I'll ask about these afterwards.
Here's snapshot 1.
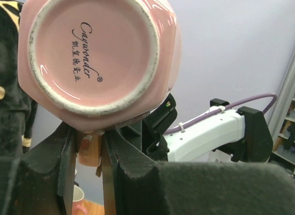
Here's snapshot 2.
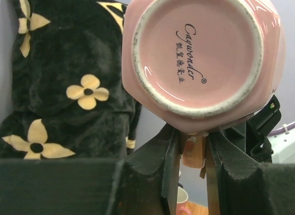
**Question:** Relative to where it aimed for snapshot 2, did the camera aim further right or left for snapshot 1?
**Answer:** right

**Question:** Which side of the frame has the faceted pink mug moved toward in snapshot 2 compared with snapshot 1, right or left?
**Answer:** right

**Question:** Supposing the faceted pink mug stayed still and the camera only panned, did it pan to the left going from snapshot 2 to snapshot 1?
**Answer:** no

